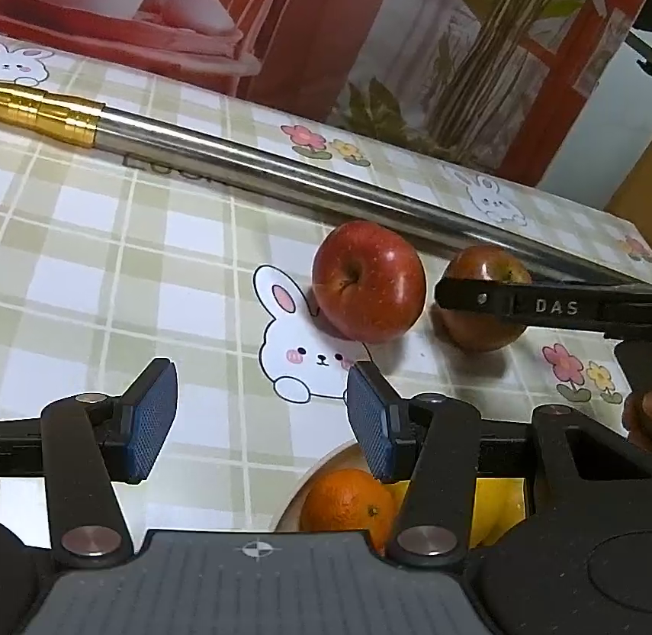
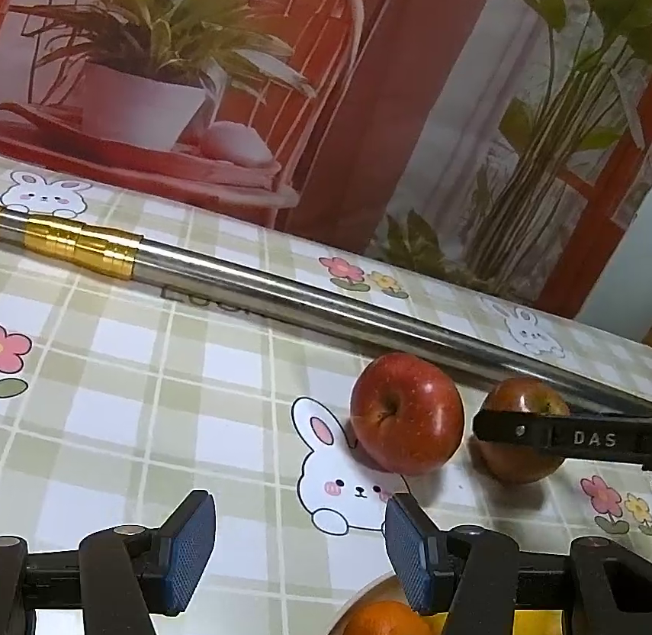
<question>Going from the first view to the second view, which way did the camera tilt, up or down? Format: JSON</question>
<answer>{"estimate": "up"}</answer>
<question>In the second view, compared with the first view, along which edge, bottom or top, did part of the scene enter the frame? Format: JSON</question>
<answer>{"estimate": "top"}</answer>
